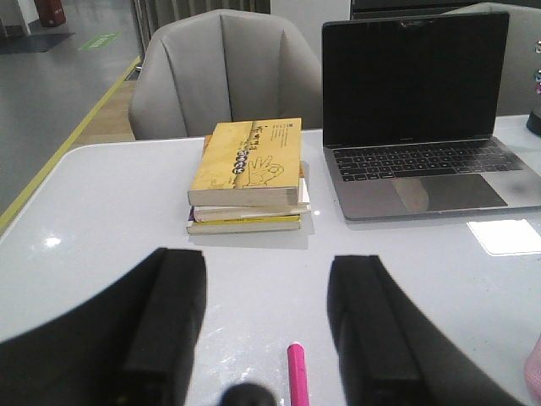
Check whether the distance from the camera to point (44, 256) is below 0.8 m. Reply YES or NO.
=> YES
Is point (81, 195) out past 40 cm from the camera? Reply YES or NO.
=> YES
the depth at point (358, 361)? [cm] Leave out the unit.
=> 8
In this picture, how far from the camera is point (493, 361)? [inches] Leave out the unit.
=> 15
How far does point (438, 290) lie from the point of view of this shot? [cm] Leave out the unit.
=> 46
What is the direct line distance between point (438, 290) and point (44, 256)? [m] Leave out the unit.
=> 0.49
